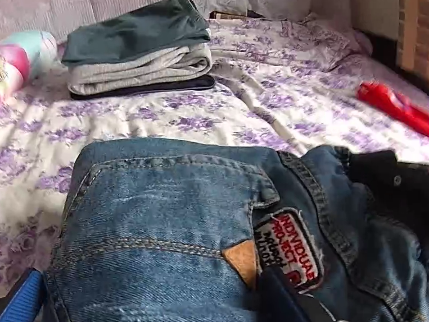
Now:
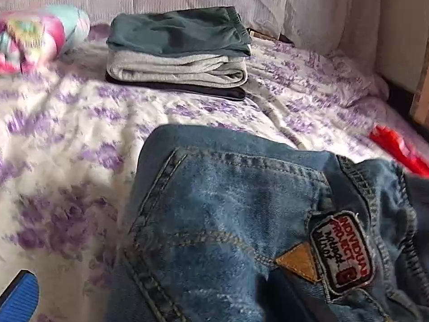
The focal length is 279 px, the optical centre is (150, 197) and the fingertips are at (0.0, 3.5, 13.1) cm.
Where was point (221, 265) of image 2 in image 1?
[117, 274]
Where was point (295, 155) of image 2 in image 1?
[226, 150]
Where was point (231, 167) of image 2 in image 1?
[151, 169]
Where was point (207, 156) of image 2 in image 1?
[122, 166]
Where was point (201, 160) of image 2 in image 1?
[115, 171]
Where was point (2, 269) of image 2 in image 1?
out of view
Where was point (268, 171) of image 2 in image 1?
[194, 165]
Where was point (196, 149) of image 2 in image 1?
[112, 162]
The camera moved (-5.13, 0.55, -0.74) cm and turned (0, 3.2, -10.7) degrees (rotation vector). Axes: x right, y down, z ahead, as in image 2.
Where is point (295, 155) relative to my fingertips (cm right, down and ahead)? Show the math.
Match in image 1: (226, 150)
Lens distortion: too large to triangulate
Estimated depth ≈ 15.0 cm
Right of the camera ≈ 8.8 cm
Down from the camera ≈ -2.5 cm
From the fingertips = (right, down, depth) - fingertips = (8.8, -2.5, 15.0) - (0.0, 3.5, 13.1) = (8.8, -6.0, 1.9) cm
If I closed now, would that point be between the fingertips? no
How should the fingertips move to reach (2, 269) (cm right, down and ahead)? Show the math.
Match in image 1: out of view, so can't triangulate
Estimated depth ≈ 14.1 cm
Right of the camera ≈ -8.6 cm
Down from the camera ≈ 4.2 cm
From the fingertips = (right, down, depth) - fingertips = (-8.6, 4.2, 14.1) - (0.0, 3.5, 13.1) = (-8.6, 0.7, 1.0) cm
If I closed now, would that point be between the fingertips? no
